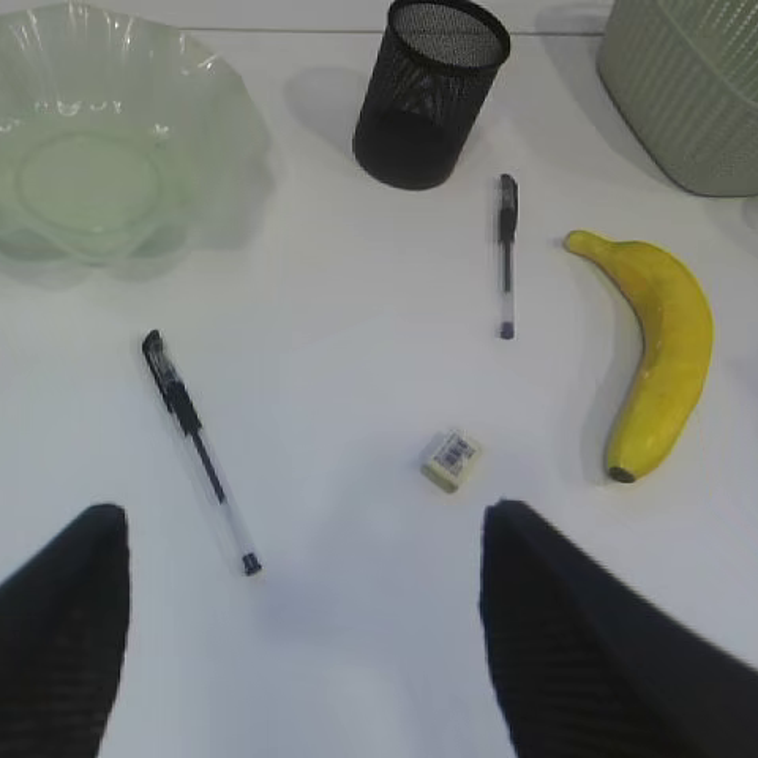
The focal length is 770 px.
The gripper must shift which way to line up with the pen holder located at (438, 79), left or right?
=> Right.
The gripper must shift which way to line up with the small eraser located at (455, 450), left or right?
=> Right.
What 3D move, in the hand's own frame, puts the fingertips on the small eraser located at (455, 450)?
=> Right by 8.7 cm, down by 13.6 cm, forward by 28.9 cm.
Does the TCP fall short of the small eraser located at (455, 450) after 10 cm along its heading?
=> Yes.
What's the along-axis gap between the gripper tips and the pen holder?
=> 41.8 cm.
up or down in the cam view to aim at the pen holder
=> Up.
